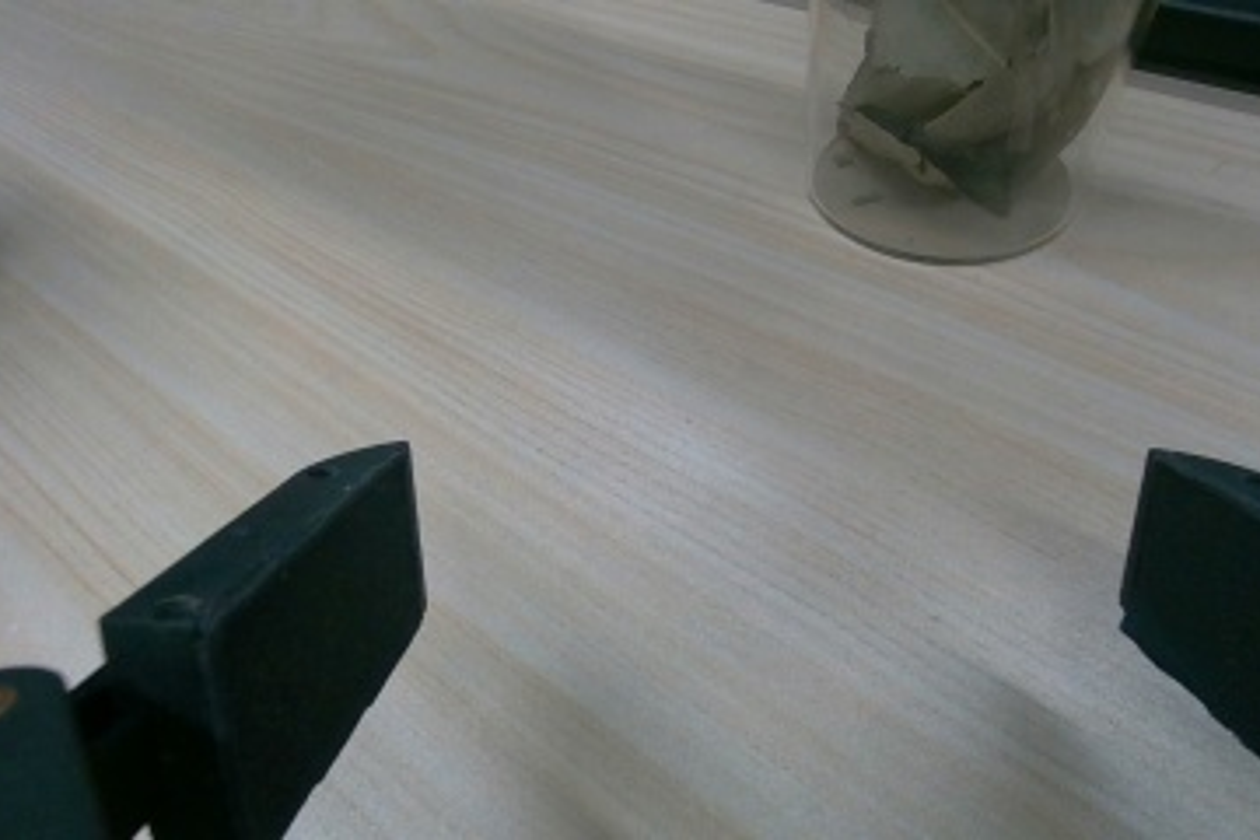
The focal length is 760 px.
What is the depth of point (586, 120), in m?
0.216
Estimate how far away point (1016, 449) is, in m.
0.137
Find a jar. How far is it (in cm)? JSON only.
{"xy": [957, 85], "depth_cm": 14.3}
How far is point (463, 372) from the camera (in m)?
0.159
